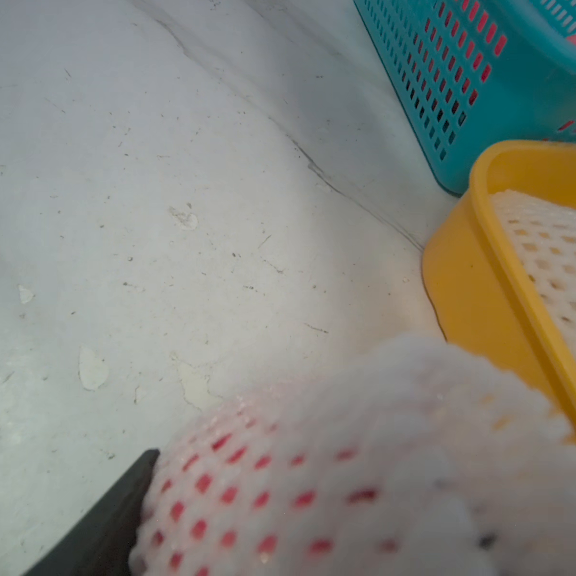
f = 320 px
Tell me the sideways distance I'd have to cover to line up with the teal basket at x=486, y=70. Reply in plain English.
The arm's lateral step to align the jaws with the teal basket at x=486, y=70 is 11.1 cm to the right.
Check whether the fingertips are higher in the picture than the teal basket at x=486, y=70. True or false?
False.
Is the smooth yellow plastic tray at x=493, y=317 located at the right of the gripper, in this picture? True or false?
true
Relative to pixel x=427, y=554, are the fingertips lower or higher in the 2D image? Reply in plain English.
In the 2D image, the fingertips appear higher than pixel x=427, y=554.
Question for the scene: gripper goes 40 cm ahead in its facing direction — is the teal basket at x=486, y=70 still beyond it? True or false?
false
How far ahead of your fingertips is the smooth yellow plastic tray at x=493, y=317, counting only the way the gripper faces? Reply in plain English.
Depth-wise, along the approach, the smooth yellow plastic tray at x=493, y=317 lies in front of the fingers by 5.5 cm.
